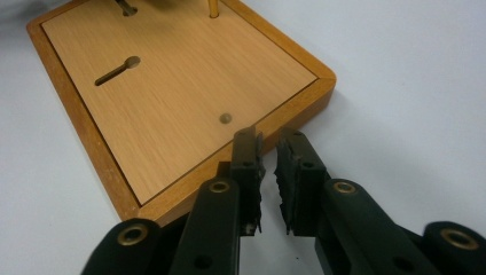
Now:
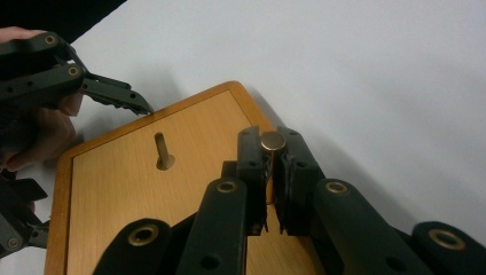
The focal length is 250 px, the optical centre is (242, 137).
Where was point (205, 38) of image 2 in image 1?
out of view
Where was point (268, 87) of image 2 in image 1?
out of view
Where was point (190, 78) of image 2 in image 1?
out of view
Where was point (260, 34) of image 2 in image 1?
out of view
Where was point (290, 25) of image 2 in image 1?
out of view
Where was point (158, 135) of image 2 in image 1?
out of view
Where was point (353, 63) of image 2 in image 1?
out of view
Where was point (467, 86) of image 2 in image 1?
out of view
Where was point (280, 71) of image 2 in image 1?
out of view
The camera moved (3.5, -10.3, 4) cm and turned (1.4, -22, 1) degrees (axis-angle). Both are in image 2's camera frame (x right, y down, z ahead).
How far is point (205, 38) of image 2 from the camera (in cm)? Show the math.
Same point in image 1: out of view, so can't triangulate
Depth by eye ≈ 23.7 cm
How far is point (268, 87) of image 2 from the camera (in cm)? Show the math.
Same point in image 1: out of view, so can't triangulate
Depth by eye ≈ 17.1 cm
